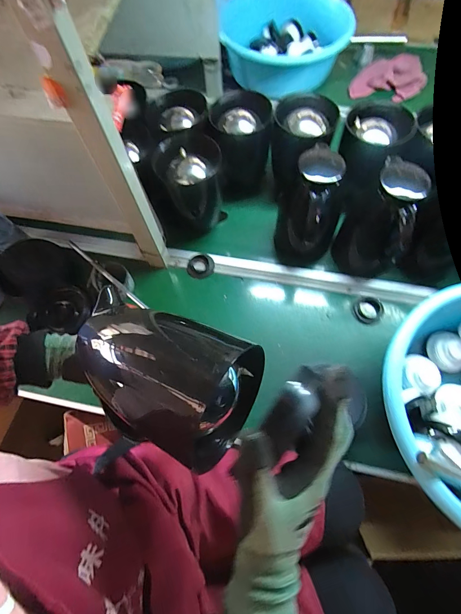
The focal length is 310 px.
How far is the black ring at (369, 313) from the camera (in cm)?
64.8
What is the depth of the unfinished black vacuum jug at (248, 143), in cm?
72.1
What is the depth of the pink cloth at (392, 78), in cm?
91.0
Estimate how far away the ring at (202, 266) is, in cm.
70.7
